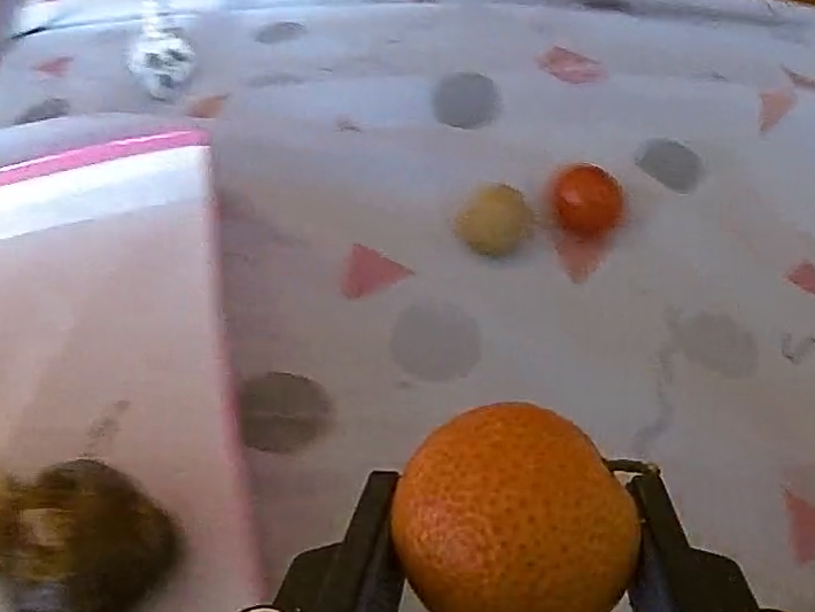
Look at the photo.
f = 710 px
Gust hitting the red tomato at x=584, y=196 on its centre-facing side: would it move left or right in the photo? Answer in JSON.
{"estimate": "right"}
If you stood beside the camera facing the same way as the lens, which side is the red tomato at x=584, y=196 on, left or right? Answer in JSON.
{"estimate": "right"}
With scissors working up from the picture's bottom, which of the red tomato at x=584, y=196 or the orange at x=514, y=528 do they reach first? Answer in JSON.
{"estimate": "the orange"}
